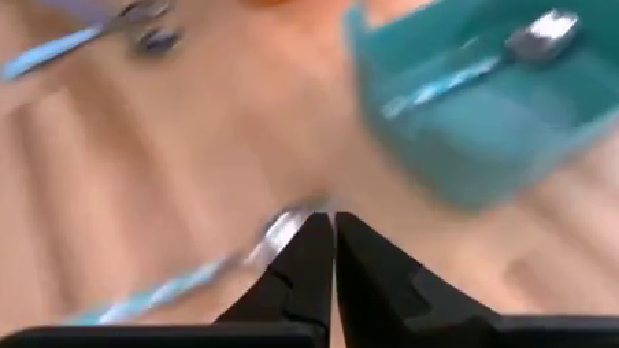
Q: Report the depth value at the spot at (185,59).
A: Close to 36.1 cm.
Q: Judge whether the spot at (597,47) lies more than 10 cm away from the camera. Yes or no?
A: yes
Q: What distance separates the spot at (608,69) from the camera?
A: 32.6 cm or so.
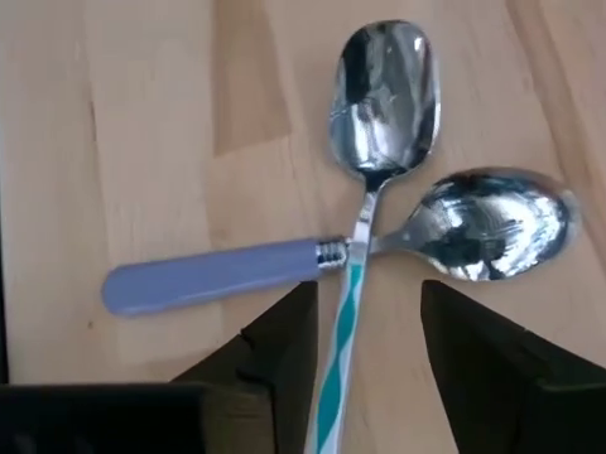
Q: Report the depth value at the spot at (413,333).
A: Close to 12.9 cm.
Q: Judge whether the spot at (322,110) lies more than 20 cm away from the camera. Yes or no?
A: no
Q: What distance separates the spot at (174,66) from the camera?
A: 16.9 cm or so.
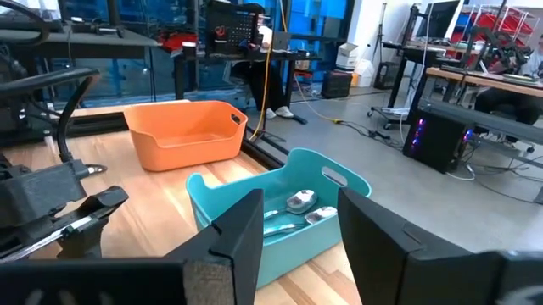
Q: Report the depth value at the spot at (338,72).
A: Close to 451.1 cm.
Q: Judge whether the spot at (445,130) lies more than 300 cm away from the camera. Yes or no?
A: no
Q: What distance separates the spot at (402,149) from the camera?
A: 287.5 cm or so.
